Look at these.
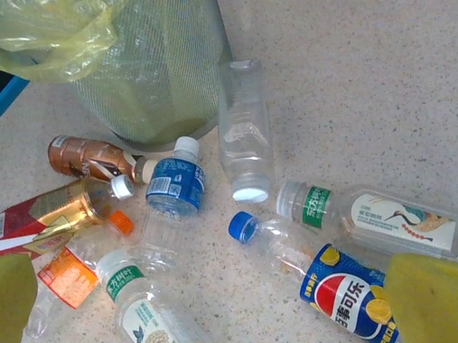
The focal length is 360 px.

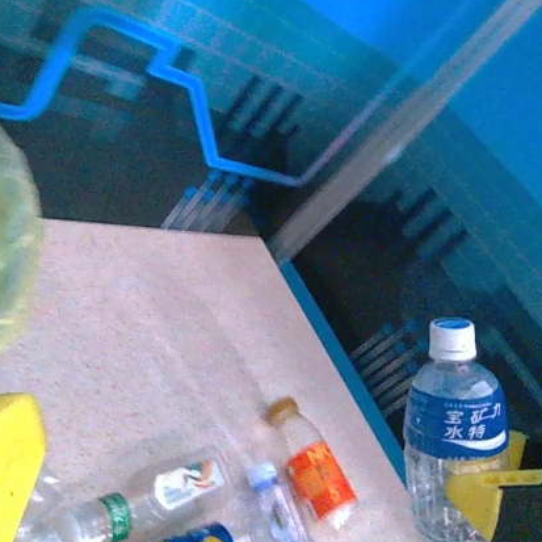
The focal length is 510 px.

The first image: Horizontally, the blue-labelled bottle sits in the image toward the right.
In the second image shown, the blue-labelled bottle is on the right.
